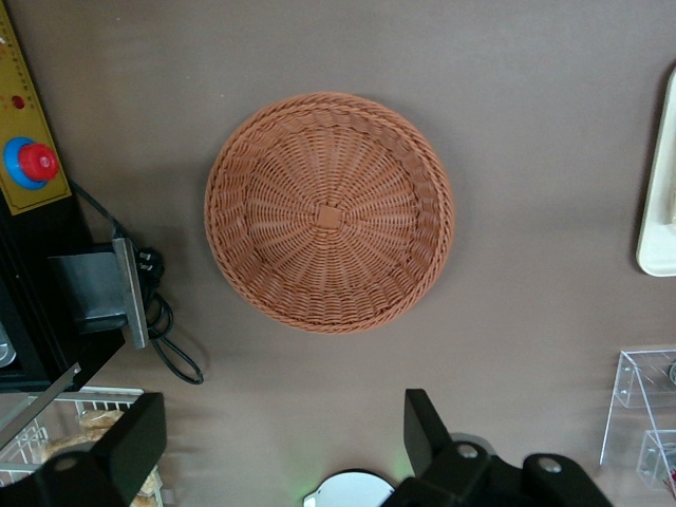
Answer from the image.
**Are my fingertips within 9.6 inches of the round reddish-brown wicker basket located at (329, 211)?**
no

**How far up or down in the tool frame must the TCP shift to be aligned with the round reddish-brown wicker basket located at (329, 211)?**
up 2.0 inches

